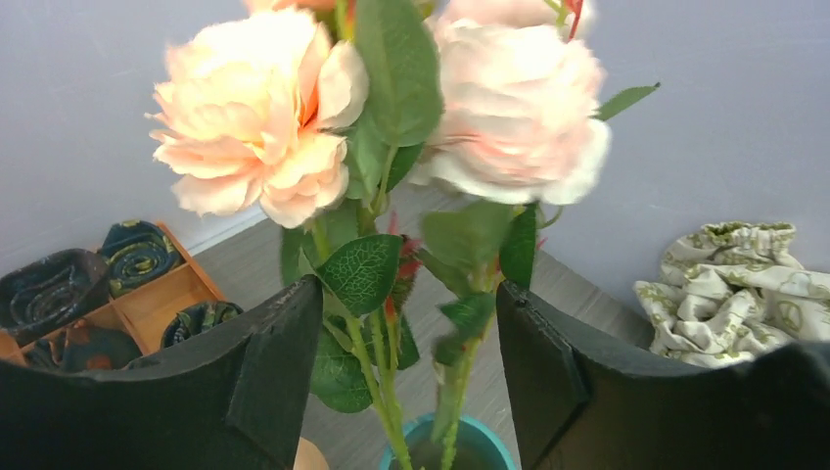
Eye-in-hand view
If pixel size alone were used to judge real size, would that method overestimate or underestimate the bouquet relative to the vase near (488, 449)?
overestimate
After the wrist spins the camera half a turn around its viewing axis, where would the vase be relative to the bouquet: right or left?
left
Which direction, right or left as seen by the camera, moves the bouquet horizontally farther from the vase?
left
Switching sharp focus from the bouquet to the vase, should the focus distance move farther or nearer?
farther
